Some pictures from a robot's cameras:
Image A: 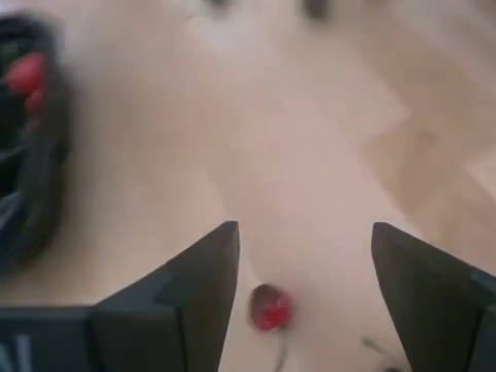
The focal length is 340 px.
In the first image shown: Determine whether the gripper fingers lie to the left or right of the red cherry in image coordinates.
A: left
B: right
B
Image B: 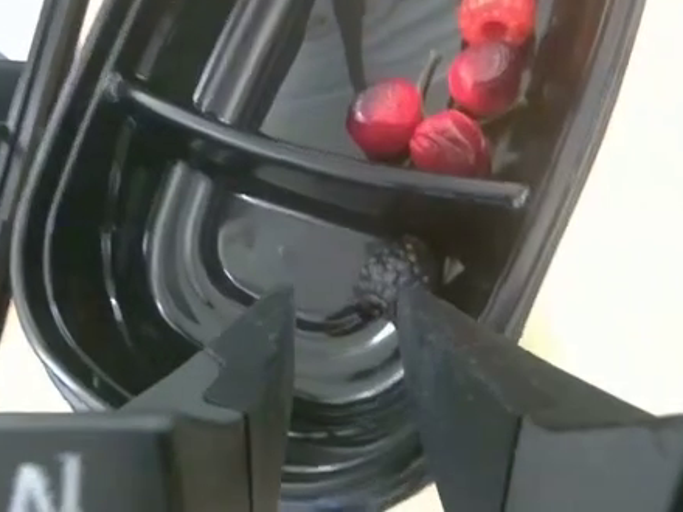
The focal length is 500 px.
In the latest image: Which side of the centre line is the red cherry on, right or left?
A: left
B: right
B
